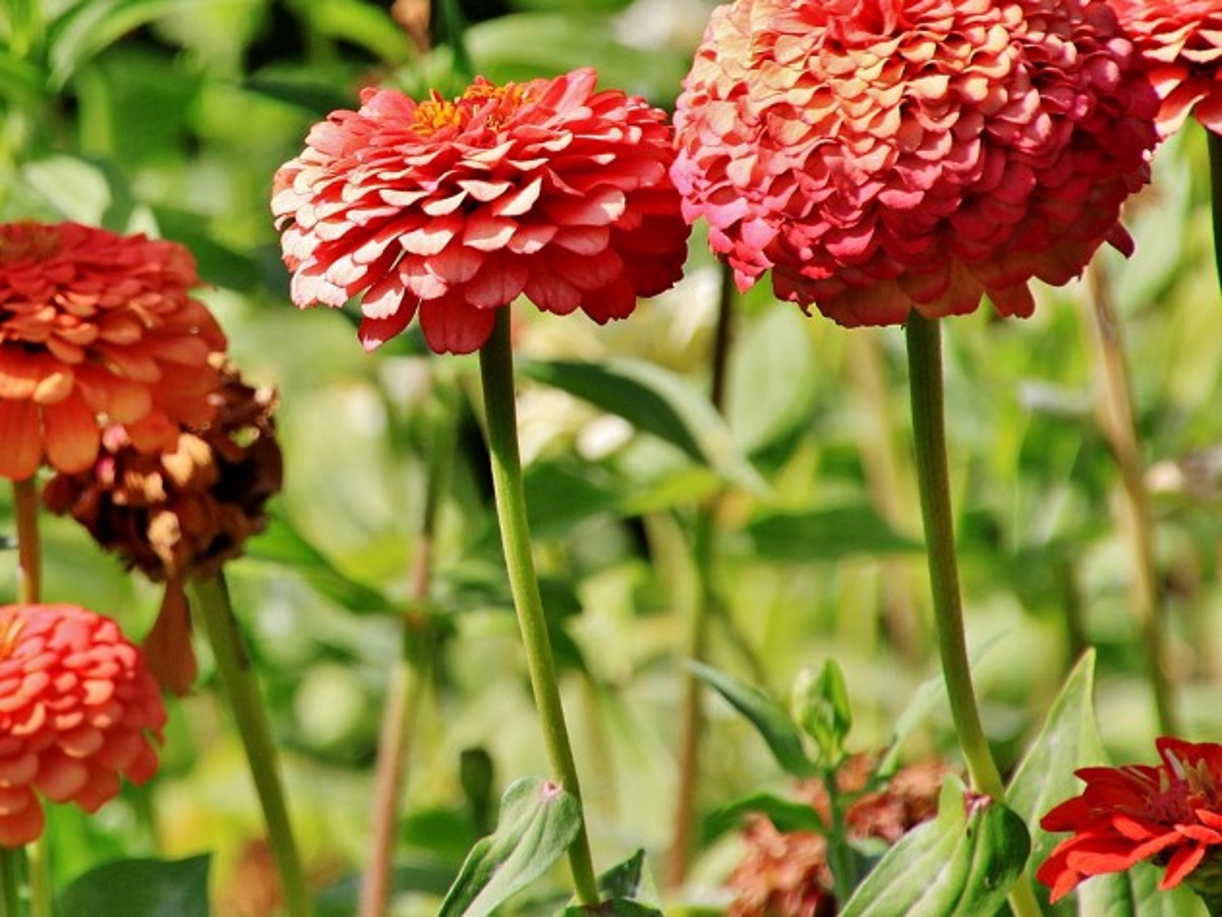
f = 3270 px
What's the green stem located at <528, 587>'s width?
0.6 cm.
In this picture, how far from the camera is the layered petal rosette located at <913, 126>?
56.7 cm.
